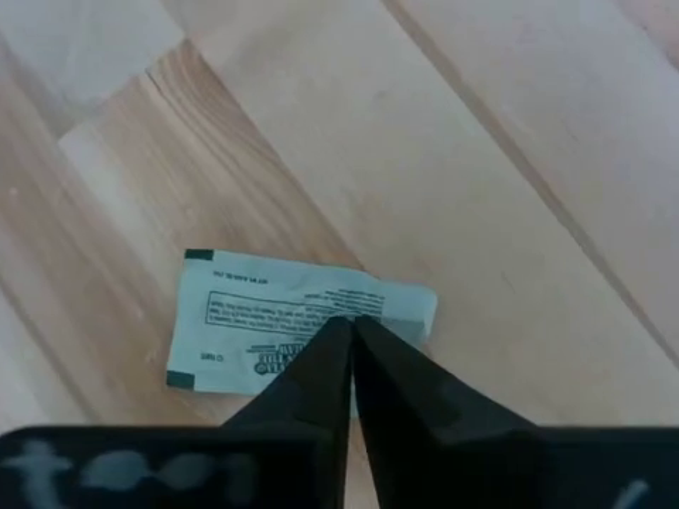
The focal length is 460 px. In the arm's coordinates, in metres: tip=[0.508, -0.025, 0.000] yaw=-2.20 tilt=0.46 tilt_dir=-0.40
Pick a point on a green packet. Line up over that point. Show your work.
Green packet: at (256, 303)
Where the gripper would land: (354, 338)
Error right in the picture: about -0.022 m
Error up in the picture: about 0.009 m
Picture right, in the arm's axes = (cos(yaw), sin(yaw)) = (cos(-2.20), sin(-2.20)) = (-0.589, -0.808)
Picture up, in the arm's axes = (-sin(yaw), cos(yaw)) = (0.808, -0.589)
Move = error right * picture right + error up * picture up = -0.022 * (-0.589, -0.808) + 0.009 * (0.808, -0.589) = (0.020, 0.012) m
New position = tip + move = (0.508, -0.025) + (0.020, 0.012) = (0.528, -0.013) m
Distance to move = sqrt(0.020^2 + 0.012^2) = 0.023 m
Already lined up (within 0.02 m)? 0.023 >= 0.02, so no
